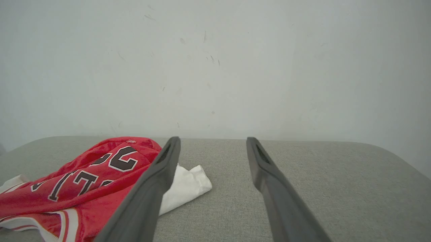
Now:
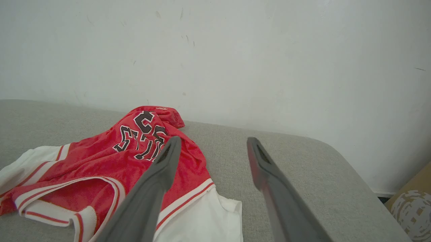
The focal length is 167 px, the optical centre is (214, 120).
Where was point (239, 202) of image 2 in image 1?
hidden
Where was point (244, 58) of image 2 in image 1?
[272, 68]
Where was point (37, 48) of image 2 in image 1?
[75, 87]
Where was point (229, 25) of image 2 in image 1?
[252, 38]
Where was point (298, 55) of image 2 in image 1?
[328, 56]
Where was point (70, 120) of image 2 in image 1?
hidden
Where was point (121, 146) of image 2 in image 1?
hidden
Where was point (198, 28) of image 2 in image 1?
[222, 46]
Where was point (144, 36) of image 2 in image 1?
[171, 62]
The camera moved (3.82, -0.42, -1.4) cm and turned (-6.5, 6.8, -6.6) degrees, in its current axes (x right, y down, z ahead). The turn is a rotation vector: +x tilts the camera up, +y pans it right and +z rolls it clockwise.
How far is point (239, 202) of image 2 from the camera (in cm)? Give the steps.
In image 1: hidden, so can't triangulate
Estimated depth ≈ 25.4 cm
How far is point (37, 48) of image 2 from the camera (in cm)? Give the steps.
In image 1: (75, 87)
Lens distortion: too large to triangulate
Estimated depth ≈ 50.9 cm
